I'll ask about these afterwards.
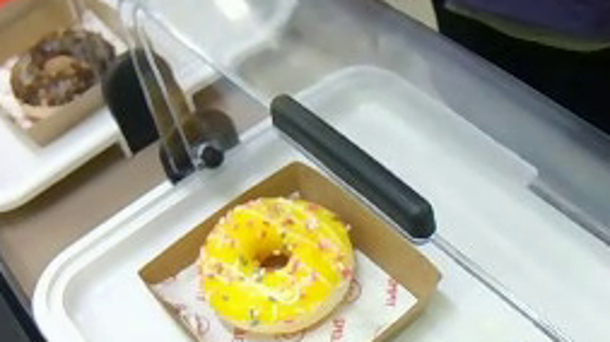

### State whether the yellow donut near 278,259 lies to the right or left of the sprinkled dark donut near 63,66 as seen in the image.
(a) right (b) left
a

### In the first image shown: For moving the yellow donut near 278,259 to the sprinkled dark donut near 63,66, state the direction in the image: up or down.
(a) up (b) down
a

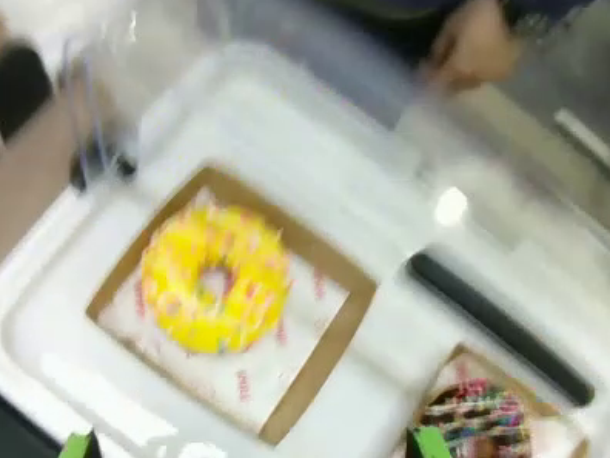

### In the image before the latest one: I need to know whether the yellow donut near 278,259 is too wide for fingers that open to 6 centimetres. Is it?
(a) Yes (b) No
a

